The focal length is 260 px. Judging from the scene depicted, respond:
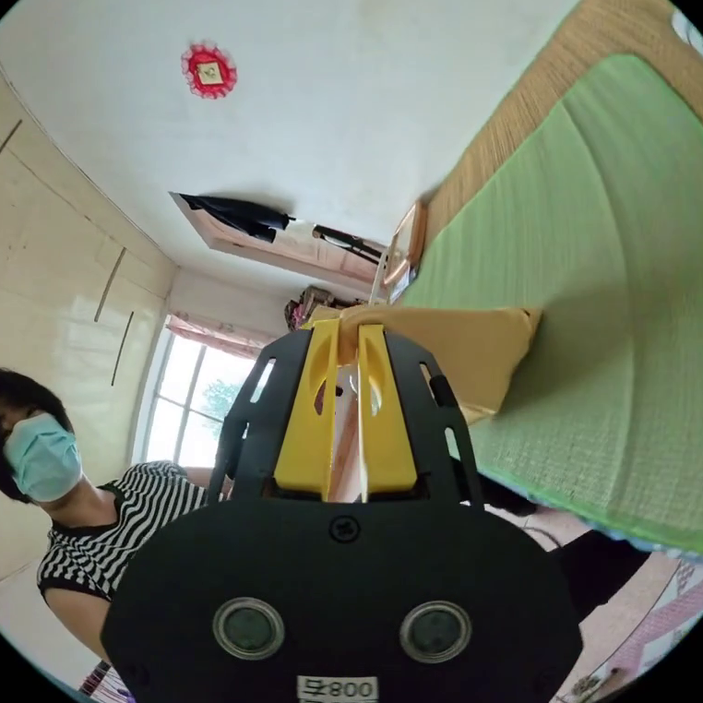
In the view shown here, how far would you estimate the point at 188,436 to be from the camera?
4330 mm

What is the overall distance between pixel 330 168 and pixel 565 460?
5.733 ft

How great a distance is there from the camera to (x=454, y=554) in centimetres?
4.3

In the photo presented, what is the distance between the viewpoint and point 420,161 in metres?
1.154

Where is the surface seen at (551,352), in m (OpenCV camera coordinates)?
(0.419, 0.010, 0.449)

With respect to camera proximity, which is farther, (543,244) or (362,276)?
(362,276)

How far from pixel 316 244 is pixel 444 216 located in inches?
68.98

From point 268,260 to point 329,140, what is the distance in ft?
7.551

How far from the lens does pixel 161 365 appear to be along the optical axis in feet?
14.168

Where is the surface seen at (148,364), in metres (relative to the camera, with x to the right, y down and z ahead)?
(-3.872, 0.323, 4.074)

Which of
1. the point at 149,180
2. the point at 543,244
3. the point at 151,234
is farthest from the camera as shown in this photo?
the point at 151,234

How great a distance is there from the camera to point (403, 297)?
158.1 centimetres

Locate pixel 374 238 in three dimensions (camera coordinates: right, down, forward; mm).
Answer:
(193, -955, 2064)

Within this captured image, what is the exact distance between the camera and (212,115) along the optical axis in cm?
96.7

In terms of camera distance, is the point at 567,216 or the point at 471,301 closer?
the point at 567,216

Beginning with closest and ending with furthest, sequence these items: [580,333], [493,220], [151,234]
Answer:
[580,333]
[493,220]
[151,234]

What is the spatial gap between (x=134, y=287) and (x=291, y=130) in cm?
382.3

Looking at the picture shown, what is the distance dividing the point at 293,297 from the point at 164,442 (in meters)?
3.919

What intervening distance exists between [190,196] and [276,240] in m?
1.082

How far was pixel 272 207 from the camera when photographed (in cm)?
191.7

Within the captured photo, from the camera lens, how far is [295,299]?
4.293 meters

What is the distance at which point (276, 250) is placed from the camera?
10.033ft
